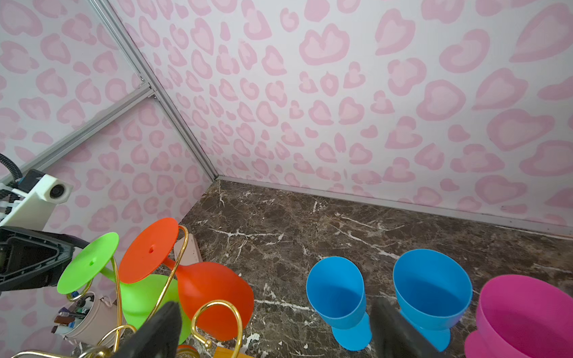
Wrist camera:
Compute the depth of point (508, 161) in camera coordinates.
=> I'd estimate 431mm.
Is point (519, 193) less than 700mm from the camera? True or false?
=> true
In three-dimensional space, how far apart are point (334, 272) and point (72, 145)?
=> 722mm or so.
For the log: distance between point (508, 161) and point (519, 193)?
=> Around 79mm.
